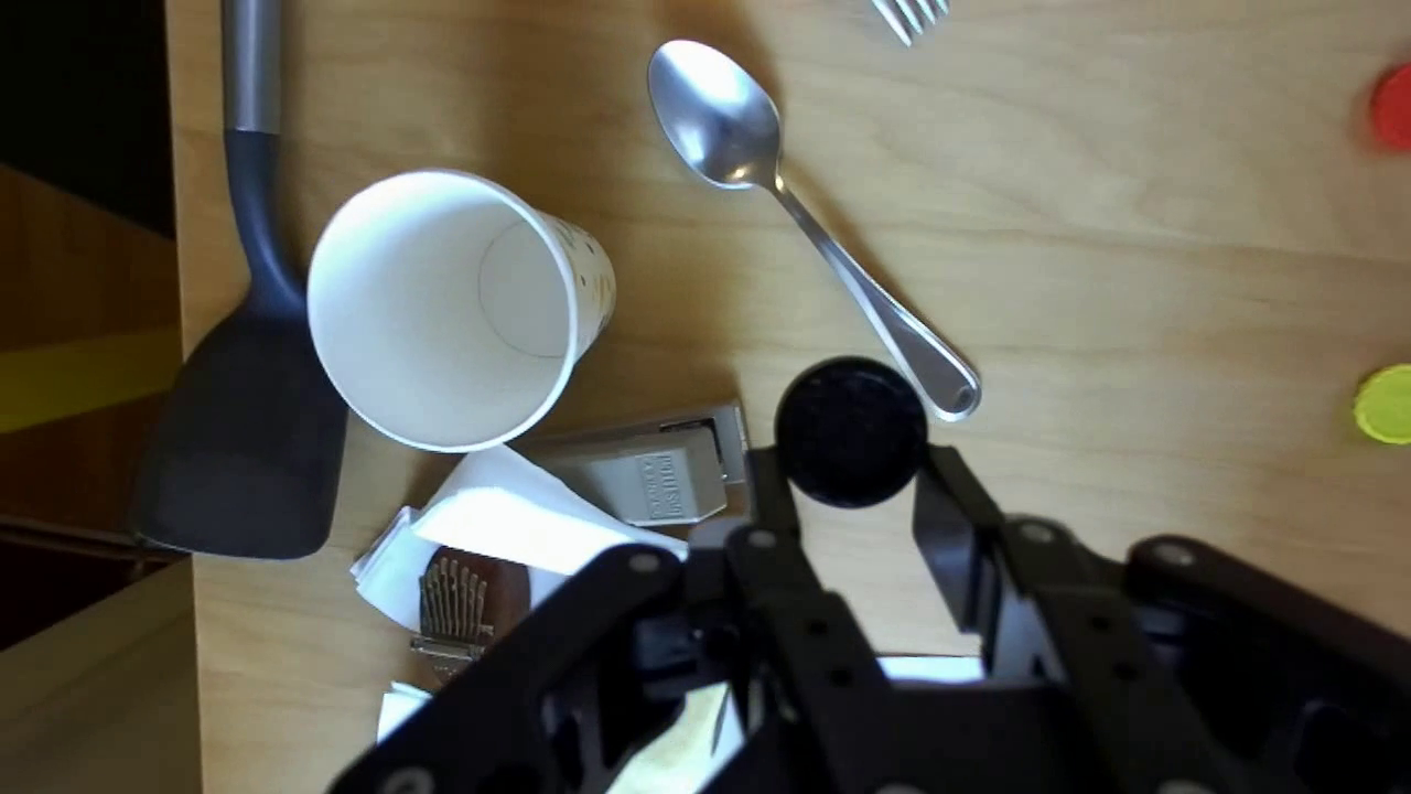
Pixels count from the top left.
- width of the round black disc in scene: 31 millimeters
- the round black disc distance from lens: 169 millimeters
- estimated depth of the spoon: 322 millimeters
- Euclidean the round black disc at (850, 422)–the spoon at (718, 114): 195 millimeters
